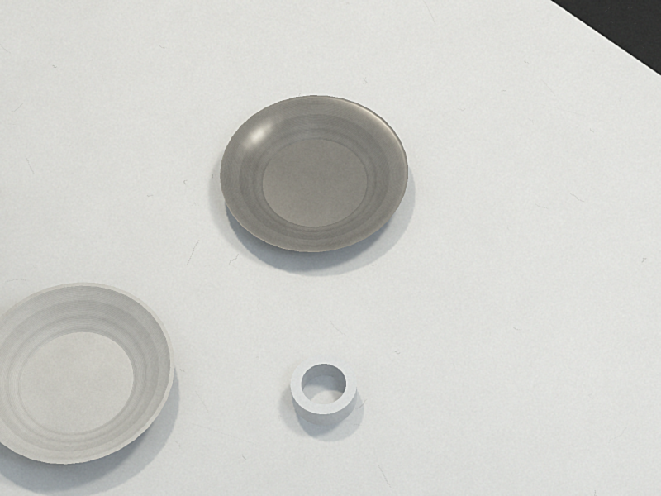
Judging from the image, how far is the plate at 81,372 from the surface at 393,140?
As the crow flies, the plate at 81,372 to the surface at 393,140 is 0.30 meters.

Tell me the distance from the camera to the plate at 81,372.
The depth of the plate at 81,372 is 1.15 meters.

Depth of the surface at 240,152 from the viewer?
The surface at 240,152 is at a depth of 1.23 meters.

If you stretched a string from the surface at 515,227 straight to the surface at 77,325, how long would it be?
A straight line from the surface at 515,227 to the surface at 77,325 would be 0.34 meters long.

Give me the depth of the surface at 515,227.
The surface at 515,227 appears at a camera distance of 1.20 meters.

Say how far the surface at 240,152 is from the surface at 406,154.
The surface at 240,152 and the surface at 406,154 sit about 0.13 meters from each other.

